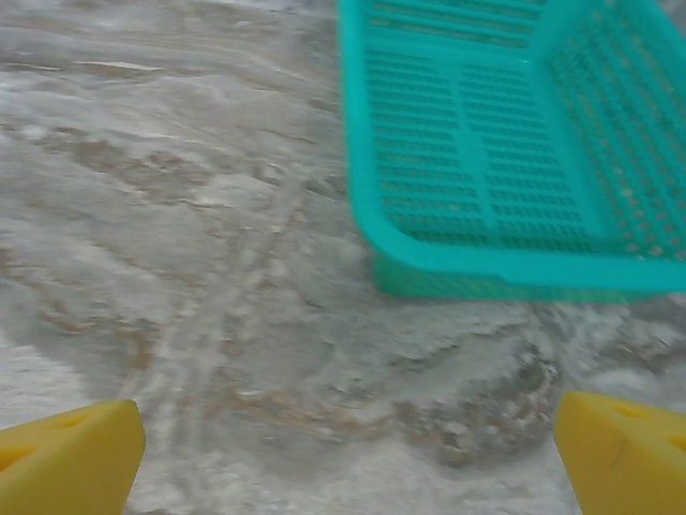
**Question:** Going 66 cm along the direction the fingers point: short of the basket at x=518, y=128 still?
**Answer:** no

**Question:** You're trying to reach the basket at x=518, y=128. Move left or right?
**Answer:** right

